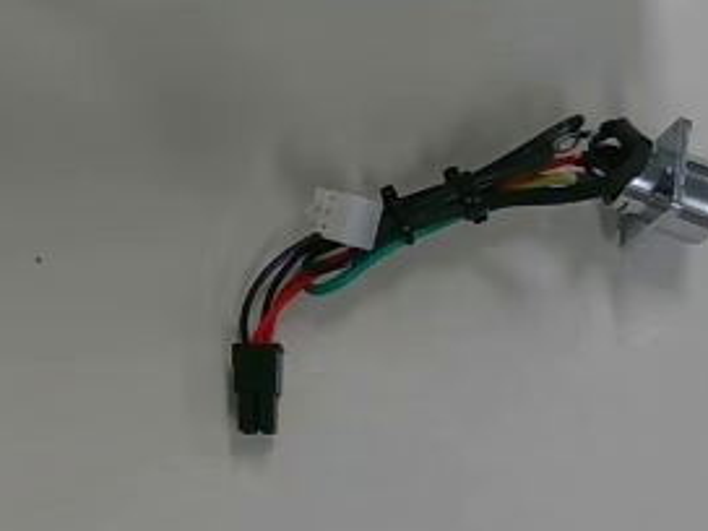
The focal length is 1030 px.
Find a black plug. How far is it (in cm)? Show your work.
Location: (256, 376)
Opposite edges: (257, 344), (257, 433)
Span in the image = 433 - 344 = 89 px
Real span ≈ 2.5 cm
Depth = focal length × real span / span in the image = 1030 × 2.5 / 89 = 28.9 cm
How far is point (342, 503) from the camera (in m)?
0.30
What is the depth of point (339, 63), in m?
0.34
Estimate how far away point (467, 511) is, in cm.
29.8
